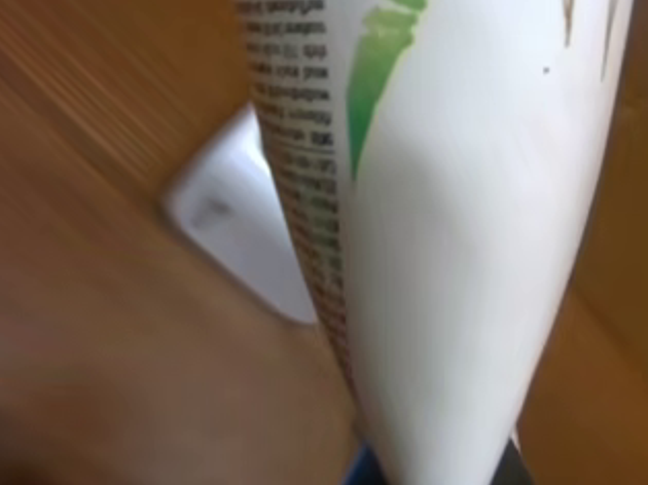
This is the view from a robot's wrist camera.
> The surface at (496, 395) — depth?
About 7.0 centimetres.
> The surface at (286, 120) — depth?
About 7.1 centimetres.
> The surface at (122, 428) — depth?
About 29.1 centimetres.
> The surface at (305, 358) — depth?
About 33.1 centimetres.
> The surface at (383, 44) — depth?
About 6.1 centimetres.
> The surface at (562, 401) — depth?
About 38.6 centimetres.
